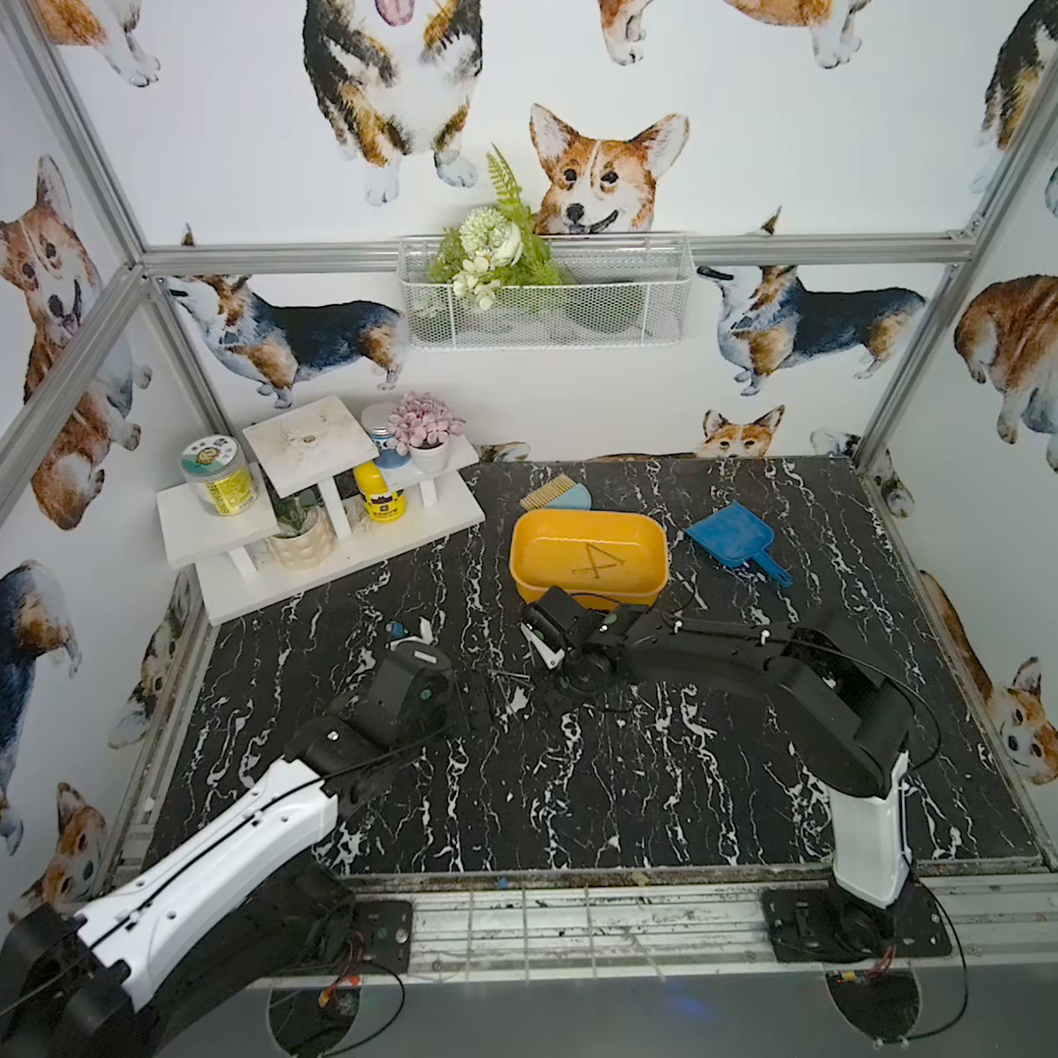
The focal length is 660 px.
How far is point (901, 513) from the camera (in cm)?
118.7
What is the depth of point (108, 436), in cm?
87.9
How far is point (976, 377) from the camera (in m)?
0.989
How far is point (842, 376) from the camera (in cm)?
113.7
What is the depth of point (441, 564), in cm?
110.0
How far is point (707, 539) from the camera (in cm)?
112.4
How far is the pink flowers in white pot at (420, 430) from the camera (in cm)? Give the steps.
Endpoints: (392, 413), (448, 447)
Real size ≈ 9.4 cm
Size in the image = √((448 − 392)² + (447 − 413)²) = 66 px
Distance from the camera = focal length × real size ÷ size in the image = 660 × 9.4 ÷ 66 = 94.0 cm
